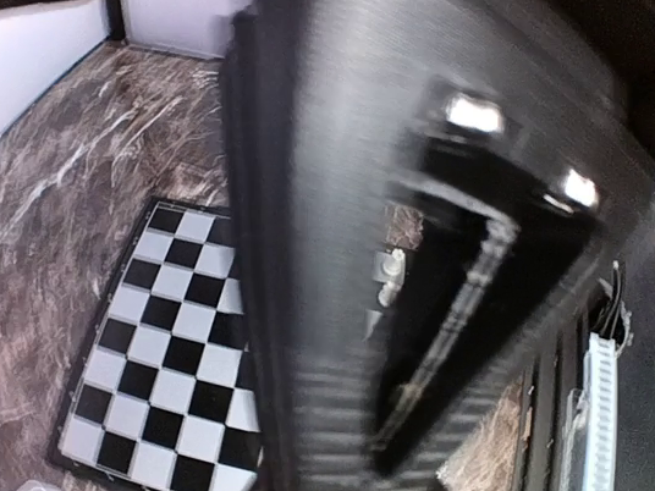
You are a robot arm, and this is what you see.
Along the camera's viewing axis, the spot at pixel (x=357, y=423) is 4.9 cm out.
Along the camera's viewing axis, the spot at pixel (x=234, y=469) is 28.1 cm out.
Along the camera's viewing axis, the spot at pixel (x=650, y=359) is 39.1 cm out.
Along the camera's viewing axis, the spot at pixel (x=78, y=290) is 35.7 cm out.
Along the camera's viewing axis, the spot at pixel (x=534, y=437) is 33.5 cm out.
Along the camera's viewing axis, the spot at pixel (x=62, y=72) is 54.4 cm out.
